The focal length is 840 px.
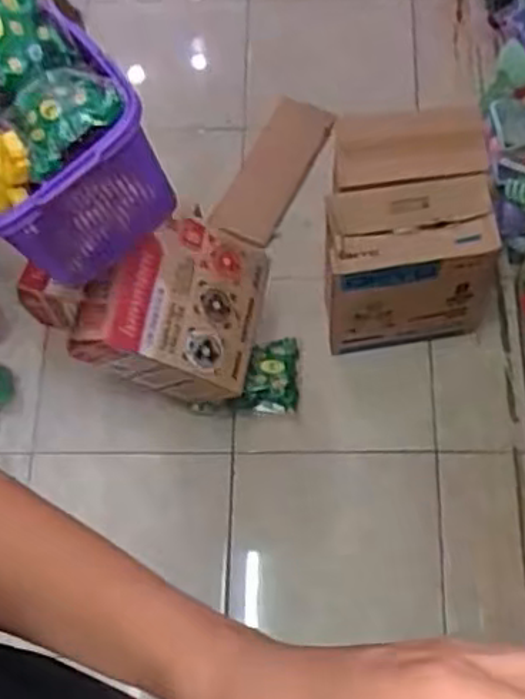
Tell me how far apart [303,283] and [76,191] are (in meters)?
0.68

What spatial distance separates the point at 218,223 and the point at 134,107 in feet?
2.30

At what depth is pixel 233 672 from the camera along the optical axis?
0.32 m

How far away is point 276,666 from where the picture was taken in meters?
0.31

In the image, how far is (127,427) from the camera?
163.0cm

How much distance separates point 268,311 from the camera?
177.1 cm

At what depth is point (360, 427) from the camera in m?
1.61

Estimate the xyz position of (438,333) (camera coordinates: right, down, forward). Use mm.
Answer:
(345, -28, 1650)

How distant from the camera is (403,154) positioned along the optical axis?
160.0 cm

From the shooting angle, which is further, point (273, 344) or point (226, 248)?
point (273, 344)

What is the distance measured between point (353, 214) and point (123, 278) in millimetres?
405

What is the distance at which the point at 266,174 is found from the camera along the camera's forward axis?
1892 mm

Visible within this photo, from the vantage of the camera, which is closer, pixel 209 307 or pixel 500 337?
pixel 209 307

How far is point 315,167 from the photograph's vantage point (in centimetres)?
186.0

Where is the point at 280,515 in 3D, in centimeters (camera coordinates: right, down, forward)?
(3.5, 32.3, 160.6)

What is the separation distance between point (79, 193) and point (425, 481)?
81.6 cm

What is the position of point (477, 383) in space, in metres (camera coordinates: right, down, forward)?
(0.415, 0.067, 1.616)

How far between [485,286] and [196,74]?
1.24 metres

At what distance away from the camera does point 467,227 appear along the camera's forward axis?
4.811ft

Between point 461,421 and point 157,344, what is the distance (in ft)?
1.96
